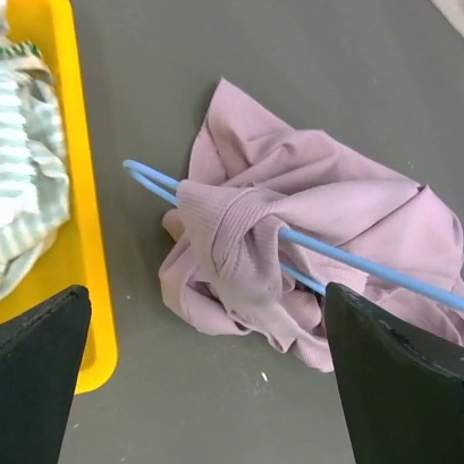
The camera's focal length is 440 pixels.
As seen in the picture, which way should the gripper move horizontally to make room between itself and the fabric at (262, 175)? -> left
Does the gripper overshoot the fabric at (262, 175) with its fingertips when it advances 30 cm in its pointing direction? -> yes
